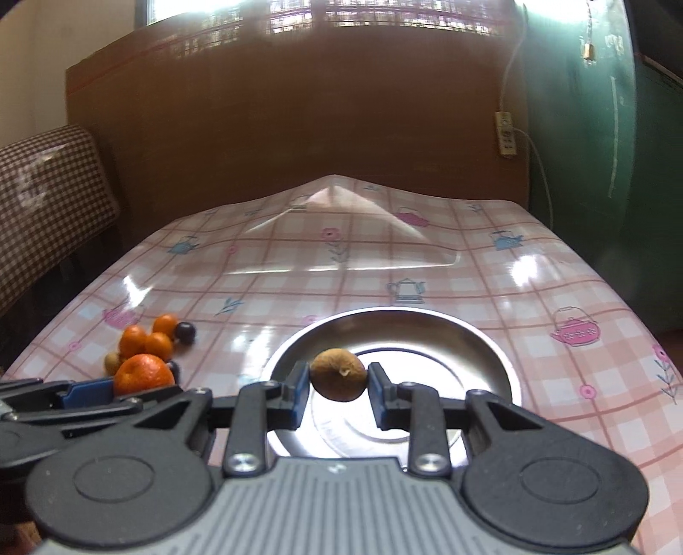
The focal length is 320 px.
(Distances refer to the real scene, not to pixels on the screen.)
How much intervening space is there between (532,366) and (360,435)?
0.164 m

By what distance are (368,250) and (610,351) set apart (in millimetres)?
332

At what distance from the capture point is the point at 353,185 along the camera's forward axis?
53.4 centimetres

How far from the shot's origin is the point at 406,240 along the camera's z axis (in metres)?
0.446

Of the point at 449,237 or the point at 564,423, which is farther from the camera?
the point at 449,237

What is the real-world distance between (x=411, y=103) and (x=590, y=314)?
797 mm

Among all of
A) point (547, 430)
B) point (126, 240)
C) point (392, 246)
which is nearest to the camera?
point (547, 430)

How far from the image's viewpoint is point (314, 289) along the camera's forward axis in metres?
0.382

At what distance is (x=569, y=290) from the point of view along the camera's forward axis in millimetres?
310

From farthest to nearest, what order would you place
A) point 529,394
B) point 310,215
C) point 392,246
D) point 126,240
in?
1. point 126,240
2. point 310,215
3. point 392,246
4. point 529,394

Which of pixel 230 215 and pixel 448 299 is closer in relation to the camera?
pixel 448 299

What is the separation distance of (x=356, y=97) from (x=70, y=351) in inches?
36.19

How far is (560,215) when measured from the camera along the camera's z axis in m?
0.714

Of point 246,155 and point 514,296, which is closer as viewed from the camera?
point 514,296

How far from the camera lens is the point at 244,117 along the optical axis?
2.779ft

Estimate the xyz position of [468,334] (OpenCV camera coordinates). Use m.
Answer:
(0.110, 0.032, 0.259)

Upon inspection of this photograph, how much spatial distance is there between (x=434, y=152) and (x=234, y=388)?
87.8 centimetres

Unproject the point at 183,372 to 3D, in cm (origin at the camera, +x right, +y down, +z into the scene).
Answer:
(-15.0, 7.2, 27.2)

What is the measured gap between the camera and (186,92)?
0.796 metres

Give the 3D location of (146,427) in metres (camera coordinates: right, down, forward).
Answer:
(-0.051, 0.034, 0.067)

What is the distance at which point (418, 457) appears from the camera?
0.060 m

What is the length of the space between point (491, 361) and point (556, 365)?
0.074 m

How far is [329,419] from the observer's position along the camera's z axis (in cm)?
22.2
